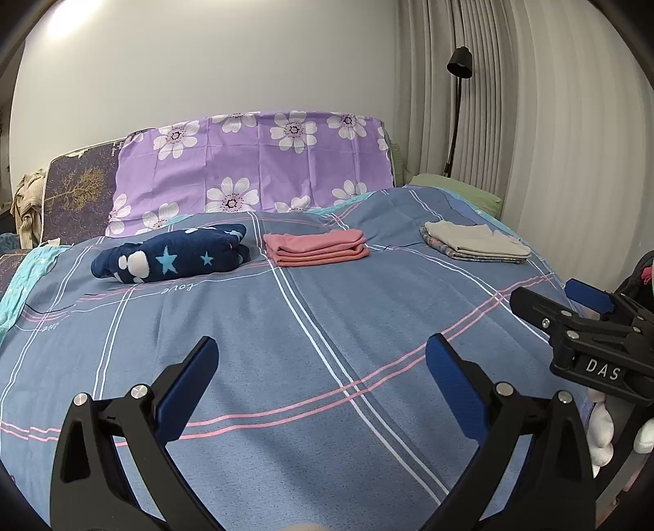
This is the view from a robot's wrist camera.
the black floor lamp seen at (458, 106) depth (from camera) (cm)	102
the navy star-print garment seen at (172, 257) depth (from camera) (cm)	44
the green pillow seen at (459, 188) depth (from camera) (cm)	100
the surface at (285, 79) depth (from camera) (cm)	110
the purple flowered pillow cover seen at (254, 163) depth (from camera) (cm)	105
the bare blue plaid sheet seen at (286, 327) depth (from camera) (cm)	33
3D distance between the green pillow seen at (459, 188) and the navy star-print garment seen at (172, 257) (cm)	112
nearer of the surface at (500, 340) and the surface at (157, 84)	surface at (500, 340)
